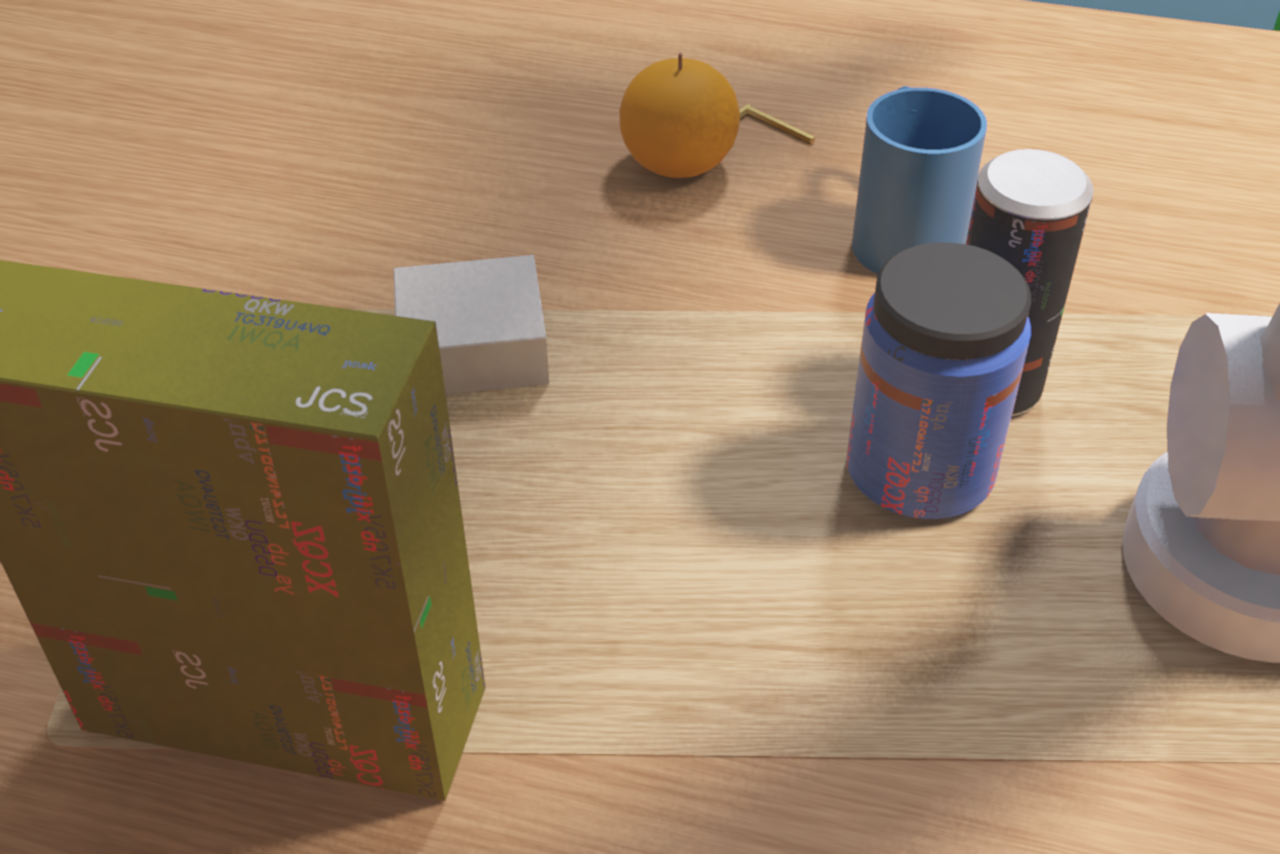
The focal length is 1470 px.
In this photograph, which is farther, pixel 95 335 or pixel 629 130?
pixel 629 130

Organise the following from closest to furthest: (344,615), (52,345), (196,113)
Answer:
(52,345) → (344,615) → (196,113)

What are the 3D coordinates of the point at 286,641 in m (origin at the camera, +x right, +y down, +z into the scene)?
(-0.131, 0.080, 0.547)

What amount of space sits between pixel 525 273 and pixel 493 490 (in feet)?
0.44

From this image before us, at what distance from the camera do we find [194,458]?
1.585ft

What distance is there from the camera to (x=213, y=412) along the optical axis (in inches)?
18.32

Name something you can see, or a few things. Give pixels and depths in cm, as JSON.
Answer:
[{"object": "jar", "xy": [937, 379], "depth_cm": 64.4}]

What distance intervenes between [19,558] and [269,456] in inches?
5.48

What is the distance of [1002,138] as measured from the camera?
947mm

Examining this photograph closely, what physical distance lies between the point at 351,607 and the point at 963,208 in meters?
0.45

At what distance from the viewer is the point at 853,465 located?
2.358 ft

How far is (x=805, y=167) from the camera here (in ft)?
3.04

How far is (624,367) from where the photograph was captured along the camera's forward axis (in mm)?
793

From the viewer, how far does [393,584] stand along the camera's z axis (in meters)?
0.51

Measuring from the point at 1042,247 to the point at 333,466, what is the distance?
366 millimetres

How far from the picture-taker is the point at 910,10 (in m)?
1.06

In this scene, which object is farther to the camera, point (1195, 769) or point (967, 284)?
point (967, 284)

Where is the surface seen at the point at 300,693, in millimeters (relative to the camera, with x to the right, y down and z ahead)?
(-131, 103, 570)
